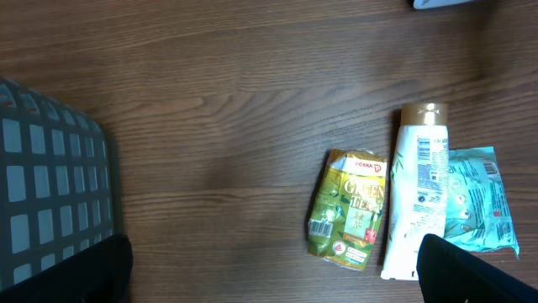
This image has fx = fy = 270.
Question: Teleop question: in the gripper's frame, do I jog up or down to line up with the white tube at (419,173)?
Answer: Down

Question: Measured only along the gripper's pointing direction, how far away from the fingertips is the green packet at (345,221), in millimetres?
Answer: 174 mm

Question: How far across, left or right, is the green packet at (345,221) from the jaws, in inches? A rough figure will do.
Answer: 3 in to the right

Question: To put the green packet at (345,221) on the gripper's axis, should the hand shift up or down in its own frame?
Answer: Down

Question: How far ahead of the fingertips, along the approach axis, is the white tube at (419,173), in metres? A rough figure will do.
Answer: 0.20 m

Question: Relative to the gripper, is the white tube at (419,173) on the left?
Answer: No

